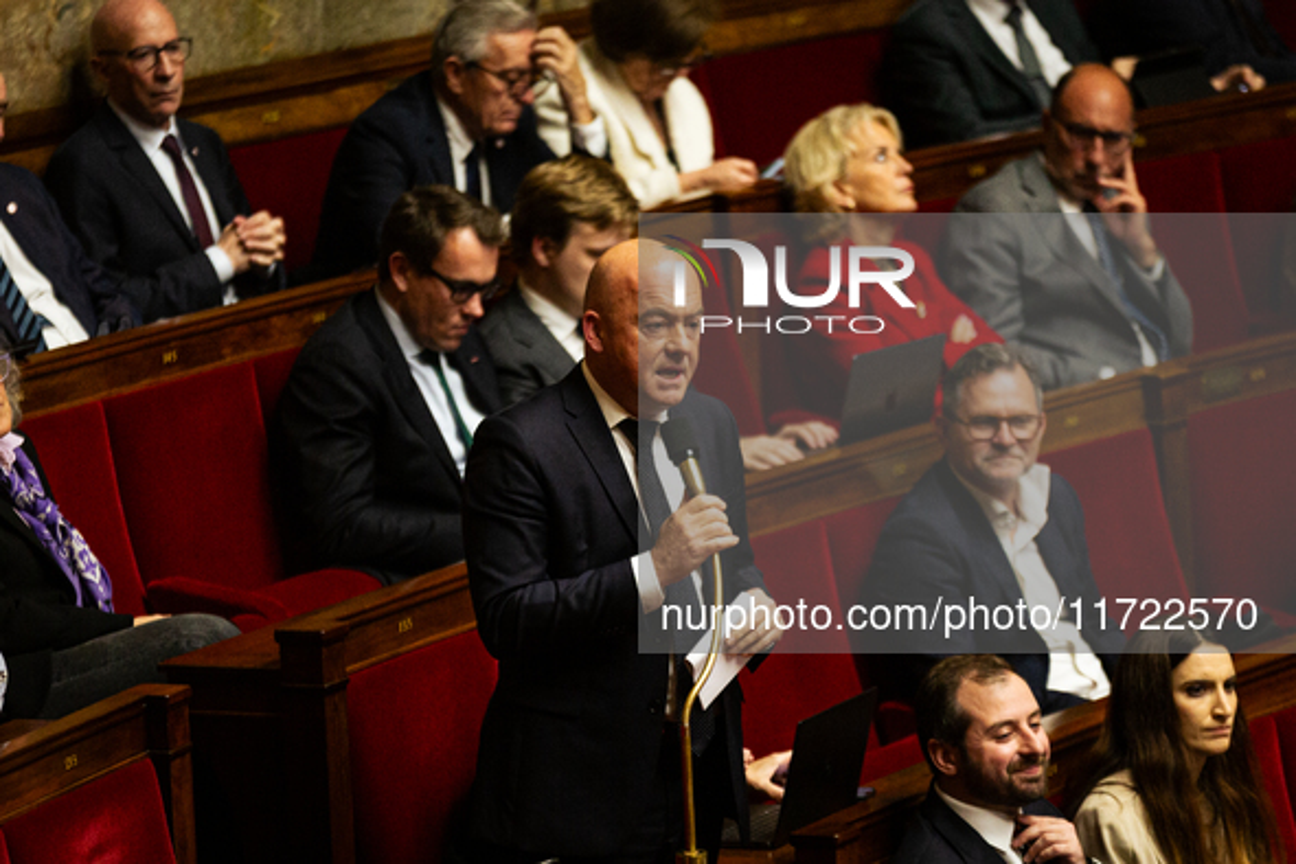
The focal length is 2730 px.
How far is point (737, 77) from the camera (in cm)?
640.1
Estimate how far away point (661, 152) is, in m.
5.629
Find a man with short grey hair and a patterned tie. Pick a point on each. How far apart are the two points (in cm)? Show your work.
Man with short grey hair: at (992, 547), depth ≈ 440.8 cm
Patterned tie: at (680, 588), depth ≈ 353.6 cm
Gap in the image plane ≈ 51.3 cm
Depth gap = 440.8 − 353.6 = 87.2 cm
Distance = √(gap in the image plane² + depth gap²) = √(51.3² + 87.2²) = 101.2 cm
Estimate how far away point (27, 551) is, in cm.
412.9
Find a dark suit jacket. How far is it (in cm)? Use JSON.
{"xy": [577, 621], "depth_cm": 336.1}
